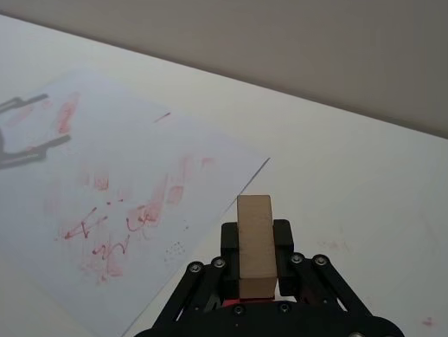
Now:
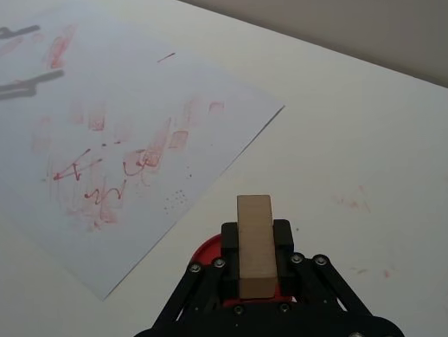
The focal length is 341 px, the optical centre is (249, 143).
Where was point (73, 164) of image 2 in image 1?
[82, 223]
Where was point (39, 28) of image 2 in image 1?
[47, 96]
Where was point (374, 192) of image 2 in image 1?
[352, 234]
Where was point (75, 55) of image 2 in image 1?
[80, 119]
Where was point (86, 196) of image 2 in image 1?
[93, 252]
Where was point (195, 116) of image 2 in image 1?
[189, 172]
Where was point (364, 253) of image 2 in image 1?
hidden
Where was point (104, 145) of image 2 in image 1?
[108, 203]
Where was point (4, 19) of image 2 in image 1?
[16, 90]
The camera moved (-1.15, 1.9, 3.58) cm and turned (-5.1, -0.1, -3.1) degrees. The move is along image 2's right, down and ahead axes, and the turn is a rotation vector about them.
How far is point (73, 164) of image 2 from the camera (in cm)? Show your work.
Same point in image 1: (82, 223)
Lens distortion: small
With the camera's turn undone = (82, 223) rotated by (5.1, 0.1, 3.1) degrees = (82, 183)
Disparity in y = 183 - 164 = 19 px
Pixels from centre = 183 - 143 = 40 px
Depth = (focal length × move down - pixels from centre × move ahead) / disparity = (341 × 1.9 - 40 × 3.58) / 19 = (647.9 - 143.2) / 19 = 504.7 / 19 = 26.6 cm
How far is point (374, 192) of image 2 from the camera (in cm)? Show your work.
Same point in image 1: (352, 234)
Lens distortion: small
With the camera's turn undone = (352, 234) rotated by (5.1, 0.1, 3.1) degrees = (346, 208)
Disparity in x = 346 - 374 = -28 px
Pixels from centre = 346 - 249 = 97 px
Depth = (focal length × move right - pixels from centre × move ahead) / disparity = (341 × (-1.15) - 97 × 3.58) / (-28) = (-392.15 - 347.26) / (-28) = -739.41 / (-28) = 26.4 cm
